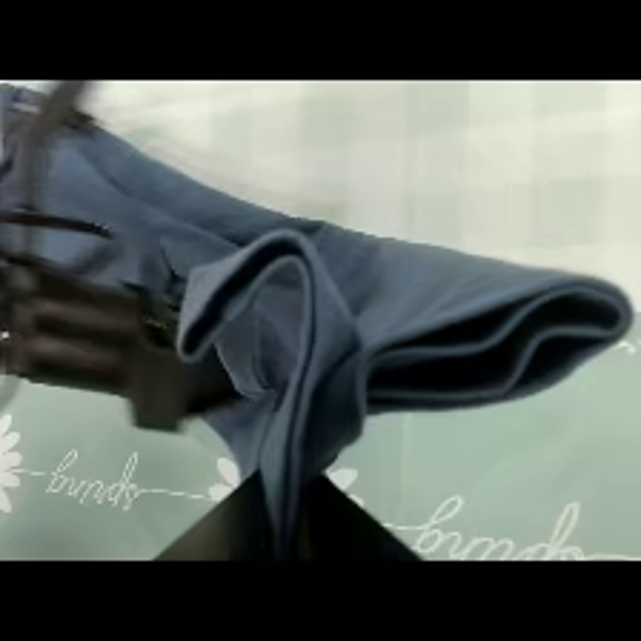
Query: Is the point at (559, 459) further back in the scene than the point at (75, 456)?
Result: No
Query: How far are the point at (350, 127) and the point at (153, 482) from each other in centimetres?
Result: 30.4
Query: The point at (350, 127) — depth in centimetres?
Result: 46.1
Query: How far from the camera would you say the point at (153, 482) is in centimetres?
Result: 51.4
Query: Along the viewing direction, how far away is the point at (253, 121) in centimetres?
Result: 49.9
